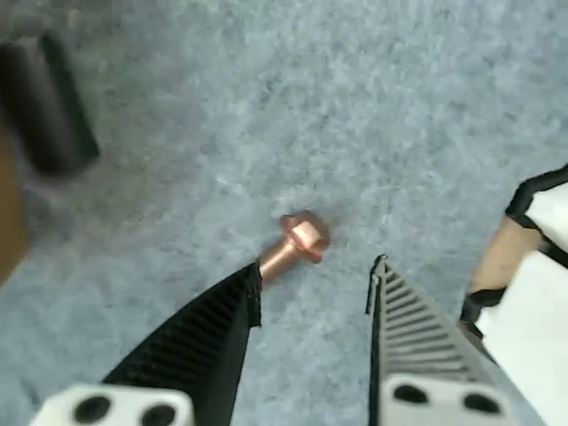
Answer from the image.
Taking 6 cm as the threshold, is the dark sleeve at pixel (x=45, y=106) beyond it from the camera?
yep
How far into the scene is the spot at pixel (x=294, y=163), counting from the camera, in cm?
13.8 cm
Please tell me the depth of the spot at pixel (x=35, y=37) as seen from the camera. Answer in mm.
102 mm
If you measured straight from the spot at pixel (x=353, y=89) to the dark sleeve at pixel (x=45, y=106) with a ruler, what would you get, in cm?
9.0 cm
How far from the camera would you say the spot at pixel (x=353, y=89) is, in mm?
129 mm
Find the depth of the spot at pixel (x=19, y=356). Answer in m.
0.160 m
